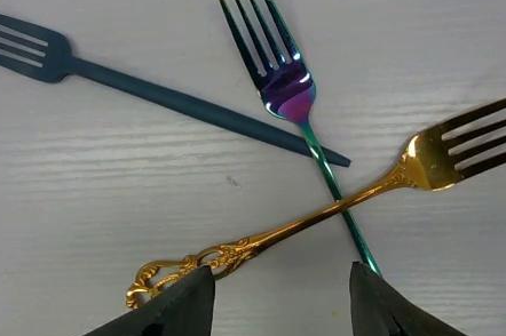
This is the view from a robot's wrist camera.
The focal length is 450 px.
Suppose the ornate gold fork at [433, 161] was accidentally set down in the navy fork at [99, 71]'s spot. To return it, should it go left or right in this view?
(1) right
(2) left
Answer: 1
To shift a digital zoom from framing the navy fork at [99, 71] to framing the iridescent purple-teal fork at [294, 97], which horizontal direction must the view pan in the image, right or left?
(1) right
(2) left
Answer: 1
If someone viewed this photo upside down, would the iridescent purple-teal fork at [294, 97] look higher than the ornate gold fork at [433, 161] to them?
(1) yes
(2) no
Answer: 2
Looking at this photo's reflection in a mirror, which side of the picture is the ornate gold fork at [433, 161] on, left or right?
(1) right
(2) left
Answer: 2
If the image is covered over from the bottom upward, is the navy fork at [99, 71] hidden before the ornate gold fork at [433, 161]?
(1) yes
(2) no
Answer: 2
